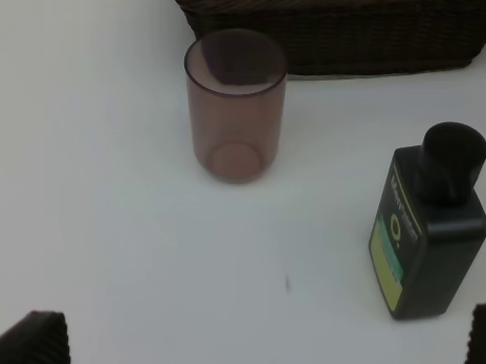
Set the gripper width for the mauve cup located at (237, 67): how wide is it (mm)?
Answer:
Just about 63 millimeters.
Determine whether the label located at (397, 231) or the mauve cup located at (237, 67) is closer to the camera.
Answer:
The label is closer.
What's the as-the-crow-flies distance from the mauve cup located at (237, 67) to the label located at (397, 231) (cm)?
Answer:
Somewhere around 15.7 centimeters.
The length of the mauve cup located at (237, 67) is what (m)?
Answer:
That's around 0.108 meters.
